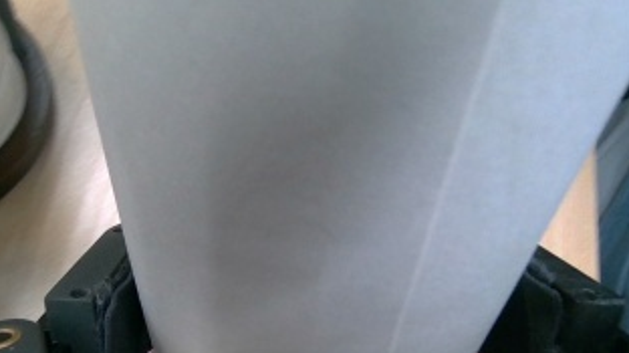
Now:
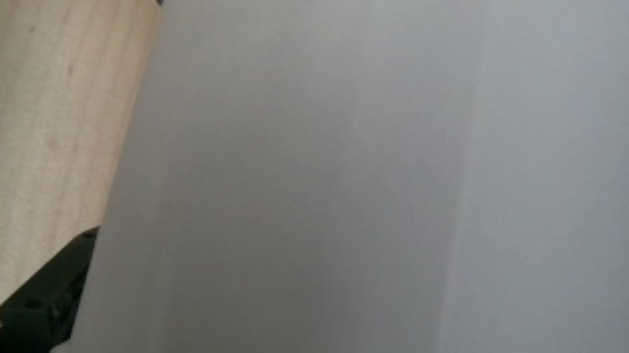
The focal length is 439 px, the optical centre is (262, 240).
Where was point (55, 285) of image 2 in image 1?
on the gripper
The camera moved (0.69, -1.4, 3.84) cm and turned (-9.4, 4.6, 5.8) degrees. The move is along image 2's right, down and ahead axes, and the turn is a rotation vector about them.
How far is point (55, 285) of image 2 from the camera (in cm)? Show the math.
Match in image 1: it moves with the camera, so can't triangulate
Depth: about 7.7 cm
